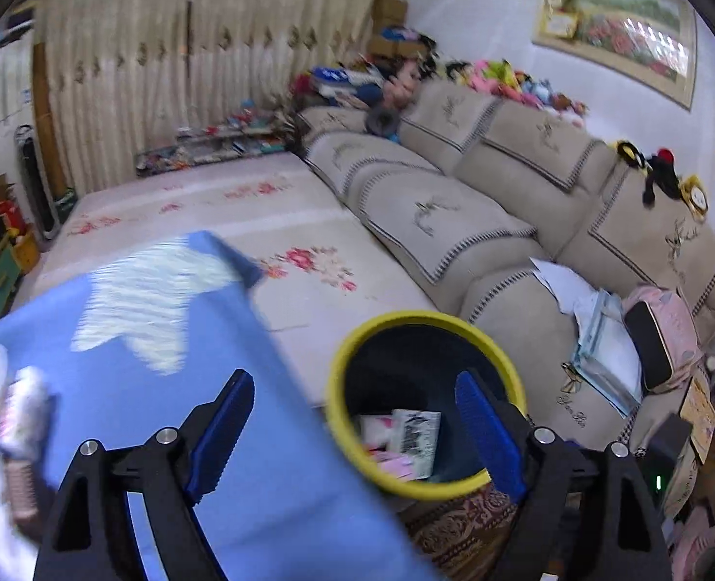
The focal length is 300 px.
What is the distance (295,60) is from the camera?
6.367 feet

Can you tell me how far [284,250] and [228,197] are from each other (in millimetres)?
621

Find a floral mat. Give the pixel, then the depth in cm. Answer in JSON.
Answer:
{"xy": [237, 220], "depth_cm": 135.0}

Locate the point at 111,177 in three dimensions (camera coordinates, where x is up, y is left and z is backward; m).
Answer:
(0.966, 2.046, -1.740)

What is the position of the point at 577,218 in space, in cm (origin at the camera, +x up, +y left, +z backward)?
(30.7, -91.8, -98.1)

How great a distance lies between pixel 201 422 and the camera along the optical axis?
7.5 centimetres

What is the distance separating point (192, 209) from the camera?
4.600 feet

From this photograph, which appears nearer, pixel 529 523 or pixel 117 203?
pixel 529 523

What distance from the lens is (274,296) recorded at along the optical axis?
101.4 centimetres

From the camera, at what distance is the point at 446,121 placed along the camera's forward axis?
5.067 ft

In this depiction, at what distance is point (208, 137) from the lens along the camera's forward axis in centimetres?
188.4

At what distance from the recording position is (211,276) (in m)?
0.30

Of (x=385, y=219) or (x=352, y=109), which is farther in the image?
(x=352, y=109)

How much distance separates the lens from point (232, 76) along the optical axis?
1882 millimetres

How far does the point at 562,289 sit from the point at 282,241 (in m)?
1.10

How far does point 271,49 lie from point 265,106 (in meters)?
0.54

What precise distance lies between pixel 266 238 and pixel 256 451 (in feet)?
3.84
